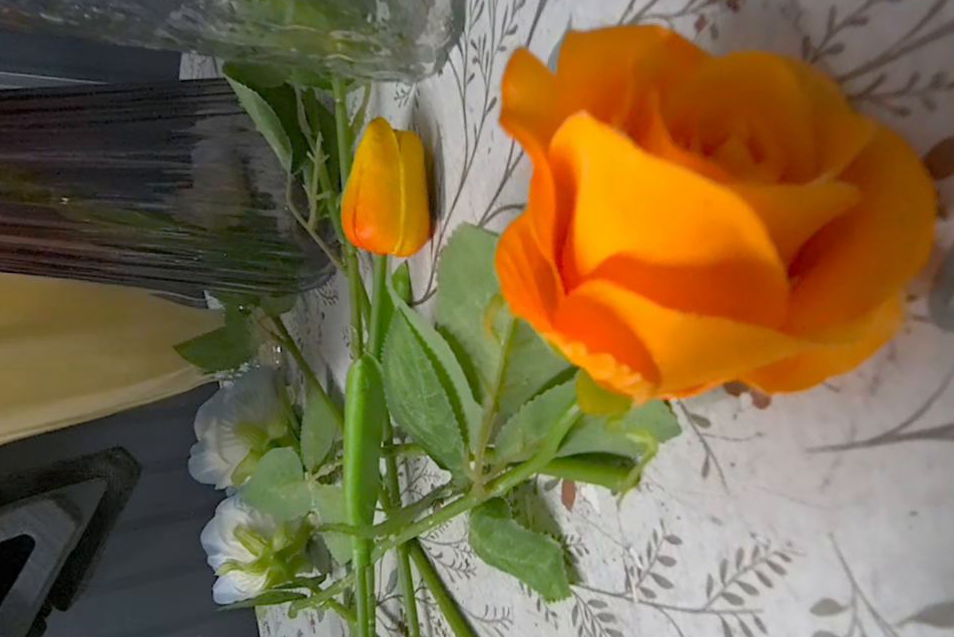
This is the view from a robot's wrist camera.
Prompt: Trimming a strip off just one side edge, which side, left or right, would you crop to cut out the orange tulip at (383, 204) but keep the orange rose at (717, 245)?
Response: Left

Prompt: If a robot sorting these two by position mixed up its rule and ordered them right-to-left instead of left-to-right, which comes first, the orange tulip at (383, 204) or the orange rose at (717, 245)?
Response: The orange rose

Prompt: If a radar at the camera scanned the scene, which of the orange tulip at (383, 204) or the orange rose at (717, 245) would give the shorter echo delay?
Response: The orange rose

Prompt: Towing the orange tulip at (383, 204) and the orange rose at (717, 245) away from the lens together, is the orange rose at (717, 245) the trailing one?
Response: Yes

